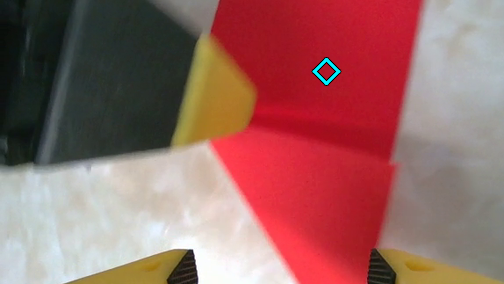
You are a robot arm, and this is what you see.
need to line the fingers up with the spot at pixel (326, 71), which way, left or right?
right
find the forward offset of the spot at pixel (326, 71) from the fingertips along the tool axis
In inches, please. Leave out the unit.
4.4
